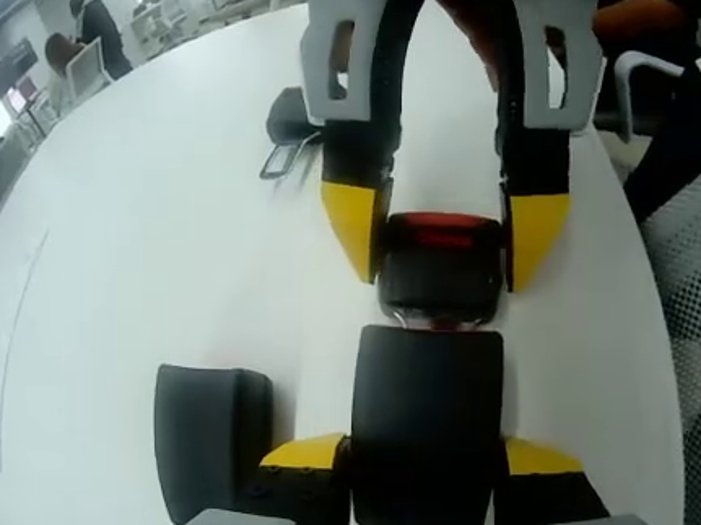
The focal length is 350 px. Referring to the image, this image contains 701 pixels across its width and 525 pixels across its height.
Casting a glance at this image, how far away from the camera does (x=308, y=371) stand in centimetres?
15.1

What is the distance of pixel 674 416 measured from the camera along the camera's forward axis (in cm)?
9.3

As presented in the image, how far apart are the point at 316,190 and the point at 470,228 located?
10.4cm

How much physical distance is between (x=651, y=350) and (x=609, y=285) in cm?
4.1

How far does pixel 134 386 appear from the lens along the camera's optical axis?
0.559ft

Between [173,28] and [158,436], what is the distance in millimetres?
4160

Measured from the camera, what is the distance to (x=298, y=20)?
0.400 metres

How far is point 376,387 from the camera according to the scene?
104 millimetres

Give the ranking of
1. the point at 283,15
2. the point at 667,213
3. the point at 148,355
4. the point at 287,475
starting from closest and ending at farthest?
1. the point at 287,475
2. the point at 667,213
3. the point at 148,355
4. the point at 283,15

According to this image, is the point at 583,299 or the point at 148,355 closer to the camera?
the point at 583,299

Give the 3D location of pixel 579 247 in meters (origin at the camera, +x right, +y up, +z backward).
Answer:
(0.116, 0.008, -0.148)

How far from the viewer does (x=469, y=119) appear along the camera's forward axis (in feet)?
0.695

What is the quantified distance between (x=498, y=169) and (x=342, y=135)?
0.113 meters

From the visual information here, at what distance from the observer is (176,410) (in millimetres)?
122

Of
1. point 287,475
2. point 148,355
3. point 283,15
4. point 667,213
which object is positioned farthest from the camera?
point 283,15

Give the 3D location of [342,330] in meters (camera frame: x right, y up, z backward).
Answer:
(-0.004, -0.031, -0.158)

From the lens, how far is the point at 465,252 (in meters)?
0.132

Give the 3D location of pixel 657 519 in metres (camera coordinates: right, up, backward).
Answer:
(0.126, -0.116, -0.071)

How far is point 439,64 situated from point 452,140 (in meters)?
0.110

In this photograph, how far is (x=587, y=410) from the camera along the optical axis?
11.0cm

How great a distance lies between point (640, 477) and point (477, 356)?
0.338 ft

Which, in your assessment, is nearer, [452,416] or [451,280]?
[452,416]

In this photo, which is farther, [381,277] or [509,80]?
[381,277]
